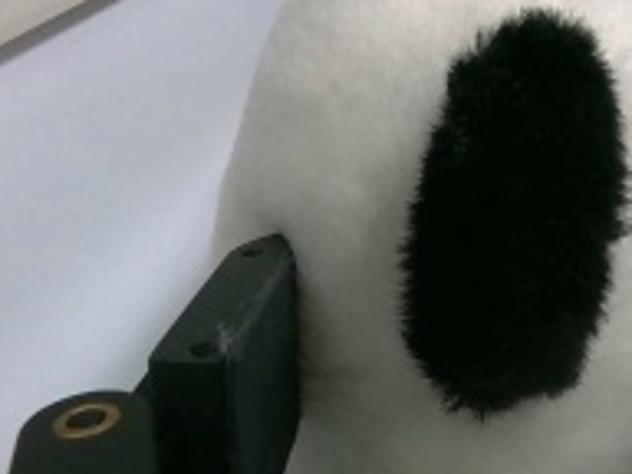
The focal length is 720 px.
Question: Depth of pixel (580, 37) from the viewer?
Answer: 0.091 meters

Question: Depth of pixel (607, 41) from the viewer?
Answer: 0.098 meters

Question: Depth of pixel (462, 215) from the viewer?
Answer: 0.084 meters

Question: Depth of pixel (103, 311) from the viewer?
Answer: 0.216 meters

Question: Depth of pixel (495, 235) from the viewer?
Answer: 0.083 meters

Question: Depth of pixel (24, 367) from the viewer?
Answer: 0.205 meters

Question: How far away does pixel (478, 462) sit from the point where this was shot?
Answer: 0.091 meters

